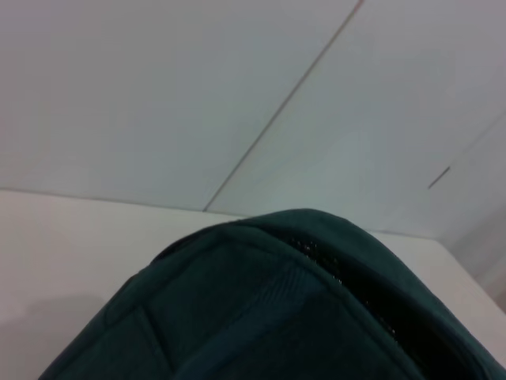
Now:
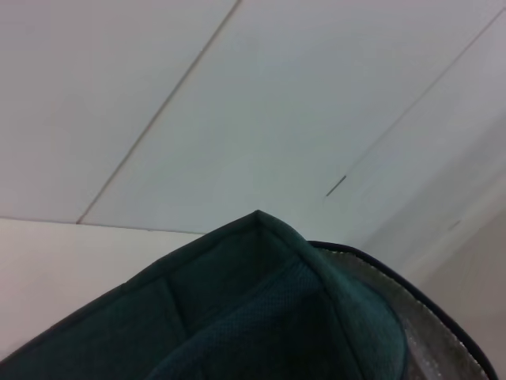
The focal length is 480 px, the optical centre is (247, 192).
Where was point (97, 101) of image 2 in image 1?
[230, 100]
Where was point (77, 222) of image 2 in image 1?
[204, 210]
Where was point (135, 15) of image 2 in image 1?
[268, 20]
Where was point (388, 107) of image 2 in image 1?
[498, 94]
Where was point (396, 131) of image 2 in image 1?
[505, 119]
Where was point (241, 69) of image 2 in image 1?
[357, 63]
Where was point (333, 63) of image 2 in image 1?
[445, 53]
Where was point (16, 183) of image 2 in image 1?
[159, 174]
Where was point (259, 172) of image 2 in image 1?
[365, 163]
